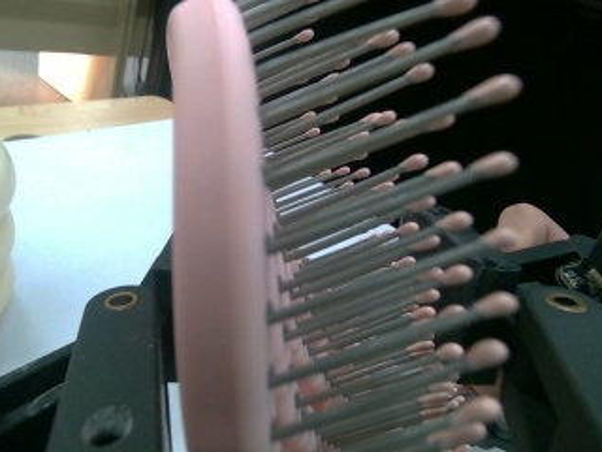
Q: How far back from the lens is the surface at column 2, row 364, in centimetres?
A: 19.7 cm
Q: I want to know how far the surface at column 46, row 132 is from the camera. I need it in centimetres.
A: 40.4 cm
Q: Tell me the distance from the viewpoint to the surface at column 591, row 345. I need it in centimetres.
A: 5.9 cm
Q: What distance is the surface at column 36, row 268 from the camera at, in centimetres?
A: 25.1 cm
